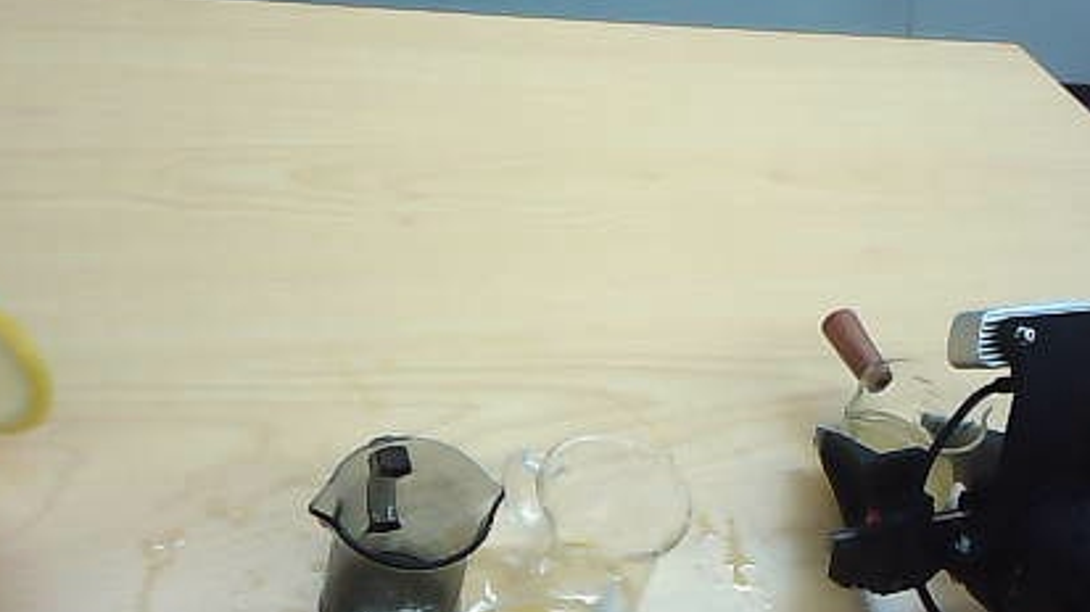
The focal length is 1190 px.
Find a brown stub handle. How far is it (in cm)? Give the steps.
Position in the image: (845, 333)
Opposite edges: (831, 313), (883, 386)
Apparent size = √((883 - 831)² + (386 - 313)²) = 90 px
Physical size ≈ 4.4 cm
Distance from the camera = focal length × physical size / apparent size = 1190 × 4.4 / 90 = 58.2 cm
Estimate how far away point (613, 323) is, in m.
0.623
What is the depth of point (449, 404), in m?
0.547
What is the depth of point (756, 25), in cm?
241.4
